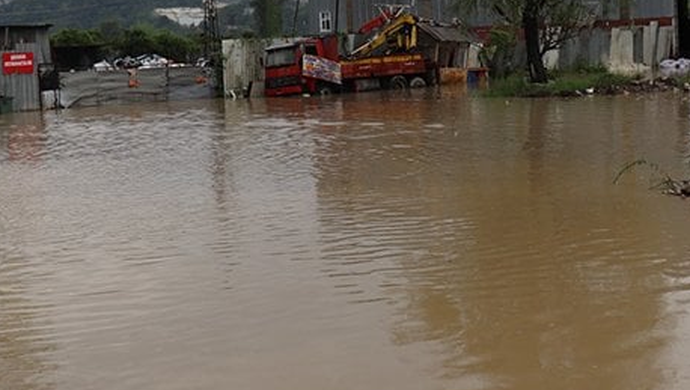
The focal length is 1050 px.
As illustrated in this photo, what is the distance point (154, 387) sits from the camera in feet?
17.1

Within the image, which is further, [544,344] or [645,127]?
[645,127]

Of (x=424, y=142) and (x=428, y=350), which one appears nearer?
(x=428, y=350)

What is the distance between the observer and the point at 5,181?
14.2 m

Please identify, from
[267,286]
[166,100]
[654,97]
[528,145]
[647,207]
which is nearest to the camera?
[267,286]

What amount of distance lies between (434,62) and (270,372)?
34004mm

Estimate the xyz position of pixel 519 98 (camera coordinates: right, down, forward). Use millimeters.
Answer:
(4643, -2573, 27710)

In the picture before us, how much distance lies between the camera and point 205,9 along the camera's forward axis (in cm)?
6131

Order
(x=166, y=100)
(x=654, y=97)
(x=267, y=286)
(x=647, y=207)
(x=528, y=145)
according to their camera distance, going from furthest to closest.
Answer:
(x=166, y=100), (x=654, y=97), (x=528, y=145), (x=647, y=207), (x=267, y=286)

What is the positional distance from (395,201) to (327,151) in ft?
19.1

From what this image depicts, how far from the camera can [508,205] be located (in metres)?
10.1

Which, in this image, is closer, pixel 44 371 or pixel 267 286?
pixel 44 371

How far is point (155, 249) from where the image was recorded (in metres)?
8.75

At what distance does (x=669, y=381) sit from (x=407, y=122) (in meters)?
17.0

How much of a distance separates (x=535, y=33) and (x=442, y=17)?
54.1ft

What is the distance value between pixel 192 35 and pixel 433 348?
71.8 metres

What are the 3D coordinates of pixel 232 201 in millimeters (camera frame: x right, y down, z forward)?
(-1211, 64, 11375)

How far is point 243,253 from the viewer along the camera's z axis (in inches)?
332

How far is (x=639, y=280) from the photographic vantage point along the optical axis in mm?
6857

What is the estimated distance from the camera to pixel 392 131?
19.6m

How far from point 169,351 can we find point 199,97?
3486 cm

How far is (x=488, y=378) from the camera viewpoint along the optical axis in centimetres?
509

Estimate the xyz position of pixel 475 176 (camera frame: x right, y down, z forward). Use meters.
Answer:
(1.55, -0.22, 12.36)
